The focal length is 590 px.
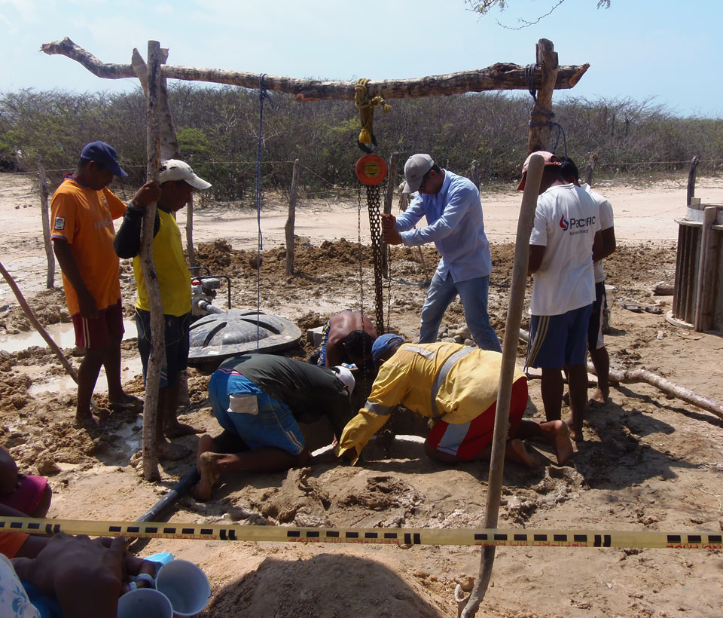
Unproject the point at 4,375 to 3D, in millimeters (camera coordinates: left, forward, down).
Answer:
(3309, 5457, 617)

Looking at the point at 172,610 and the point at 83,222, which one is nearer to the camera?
the point at 172,610

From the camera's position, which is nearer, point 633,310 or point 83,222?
point 83,222

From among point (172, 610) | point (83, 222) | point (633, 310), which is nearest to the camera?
point (172, 610)

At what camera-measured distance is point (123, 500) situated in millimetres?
3545

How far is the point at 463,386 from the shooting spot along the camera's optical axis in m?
3.64

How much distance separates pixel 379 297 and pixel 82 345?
2206mm

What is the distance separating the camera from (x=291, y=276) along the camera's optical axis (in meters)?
9.32

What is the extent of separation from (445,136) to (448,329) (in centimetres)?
1821

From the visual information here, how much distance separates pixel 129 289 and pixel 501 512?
21.9ft

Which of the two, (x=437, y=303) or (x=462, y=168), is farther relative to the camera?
(x=462, y=168)

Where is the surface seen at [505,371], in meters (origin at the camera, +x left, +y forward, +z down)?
(-0.55, 2.23, 0.23)

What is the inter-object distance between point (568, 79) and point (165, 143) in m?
3.24

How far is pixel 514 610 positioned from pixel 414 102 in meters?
24.7

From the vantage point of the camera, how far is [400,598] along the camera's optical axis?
2.38m

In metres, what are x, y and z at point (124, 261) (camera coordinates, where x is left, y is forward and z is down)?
(4.01, 9.97, -0.80)

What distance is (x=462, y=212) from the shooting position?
4.55m

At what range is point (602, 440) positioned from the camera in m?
4.06

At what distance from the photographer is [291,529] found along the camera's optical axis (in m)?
2.15

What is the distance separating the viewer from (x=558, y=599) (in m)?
2.61

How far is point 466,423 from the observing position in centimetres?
367

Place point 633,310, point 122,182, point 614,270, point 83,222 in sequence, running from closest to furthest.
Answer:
1. point 83,222
2. point 633,310
3. point 614,270
4. point 122,182

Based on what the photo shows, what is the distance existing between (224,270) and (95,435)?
5468 millimetres
